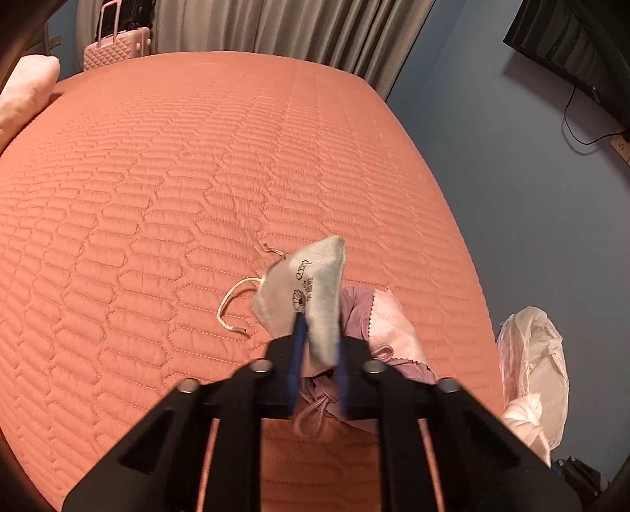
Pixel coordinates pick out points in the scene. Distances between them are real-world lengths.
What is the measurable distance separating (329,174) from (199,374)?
0.275 meters

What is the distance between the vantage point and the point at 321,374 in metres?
0.143

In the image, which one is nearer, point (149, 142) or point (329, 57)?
point (149, 142)

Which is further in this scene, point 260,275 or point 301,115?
point 301,115

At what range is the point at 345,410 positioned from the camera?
68 mm

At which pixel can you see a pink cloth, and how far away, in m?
(394, 327), 0.175 m

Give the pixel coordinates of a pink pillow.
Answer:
(24, 91)

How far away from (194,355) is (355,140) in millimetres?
398

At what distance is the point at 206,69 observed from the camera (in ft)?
1.605

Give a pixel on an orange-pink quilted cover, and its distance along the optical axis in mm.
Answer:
(197, 177), 244 mm

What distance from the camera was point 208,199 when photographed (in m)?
0.231

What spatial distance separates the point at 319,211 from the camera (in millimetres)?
263

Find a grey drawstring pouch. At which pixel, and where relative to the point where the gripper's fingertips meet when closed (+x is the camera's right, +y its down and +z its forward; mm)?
[311,292], offset (-3, -18, -15)

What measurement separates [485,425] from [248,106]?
0.501 m

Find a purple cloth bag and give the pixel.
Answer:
(378,355)

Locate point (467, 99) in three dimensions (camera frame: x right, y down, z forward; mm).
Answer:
(711, -749, 808)

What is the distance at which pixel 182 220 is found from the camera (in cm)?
20.8

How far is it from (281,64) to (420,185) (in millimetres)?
690

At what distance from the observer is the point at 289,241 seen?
230mm

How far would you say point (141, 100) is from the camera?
0.329 m

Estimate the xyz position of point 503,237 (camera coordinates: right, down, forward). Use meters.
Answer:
(0.666, -0.070, 0.690)

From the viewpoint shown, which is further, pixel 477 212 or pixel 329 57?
pixel 329 57
